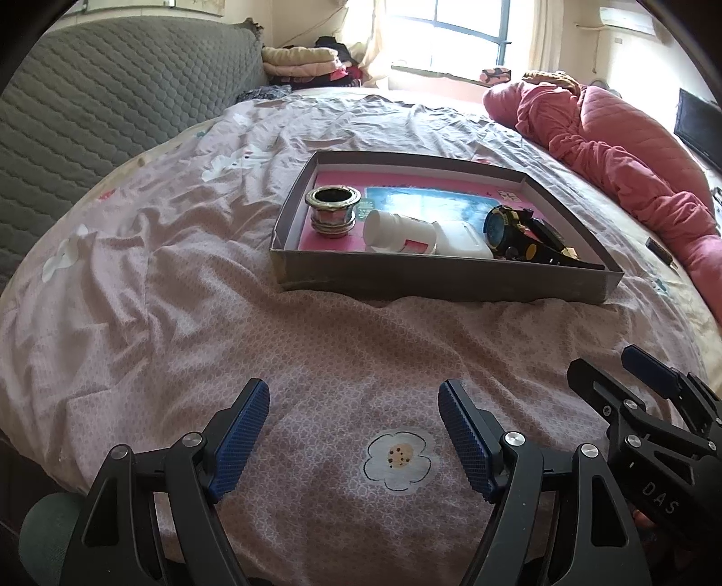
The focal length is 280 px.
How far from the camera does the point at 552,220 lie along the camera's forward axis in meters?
0.271

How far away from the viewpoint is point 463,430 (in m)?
0.086

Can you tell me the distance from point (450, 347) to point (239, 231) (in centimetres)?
20.9

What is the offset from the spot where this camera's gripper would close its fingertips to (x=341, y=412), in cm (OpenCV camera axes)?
(-0.7, 1.6, 0.0)

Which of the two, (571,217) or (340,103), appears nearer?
(571,217)

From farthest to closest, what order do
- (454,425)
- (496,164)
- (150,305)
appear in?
(496,164) > (150,305) > (454,425)

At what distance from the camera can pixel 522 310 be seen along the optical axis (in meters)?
0.182

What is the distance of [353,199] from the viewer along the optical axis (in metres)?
0.202

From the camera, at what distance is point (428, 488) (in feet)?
0.352

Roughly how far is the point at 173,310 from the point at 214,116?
3.796ft

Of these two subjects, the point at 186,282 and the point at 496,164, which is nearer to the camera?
the point at 186,282

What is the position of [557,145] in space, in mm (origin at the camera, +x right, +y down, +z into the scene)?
(617, -502, 576)

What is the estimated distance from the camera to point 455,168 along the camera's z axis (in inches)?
12.76

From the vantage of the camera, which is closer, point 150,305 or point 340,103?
point 150,305

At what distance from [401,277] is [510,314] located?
8.7cm

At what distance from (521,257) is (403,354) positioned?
130 millimetres

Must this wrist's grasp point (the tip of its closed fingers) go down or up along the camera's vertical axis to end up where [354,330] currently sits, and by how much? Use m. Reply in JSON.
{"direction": "up", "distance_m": 0.022}

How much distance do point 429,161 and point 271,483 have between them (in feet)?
1.221

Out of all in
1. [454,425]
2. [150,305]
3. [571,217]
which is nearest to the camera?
[454,425]

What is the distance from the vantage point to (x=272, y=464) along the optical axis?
110mm

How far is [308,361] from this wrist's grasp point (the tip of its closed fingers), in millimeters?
32

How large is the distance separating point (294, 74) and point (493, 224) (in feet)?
6.208

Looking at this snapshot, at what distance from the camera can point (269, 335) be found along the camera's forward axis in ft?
0.515

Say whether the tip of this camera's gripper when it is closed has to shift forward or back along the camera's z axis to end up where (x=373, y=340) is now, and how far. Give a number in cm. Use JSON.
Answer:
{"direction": "forward", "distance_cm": 2.9}

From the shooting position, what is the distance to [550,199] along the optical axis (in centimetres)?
27.3

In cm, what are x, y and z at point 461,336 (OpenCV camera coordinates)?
(6.6, 1.7, 16.6)

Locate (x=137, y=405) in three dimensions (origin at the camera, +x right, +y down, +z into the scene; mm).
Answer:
(-135, 60, 124)
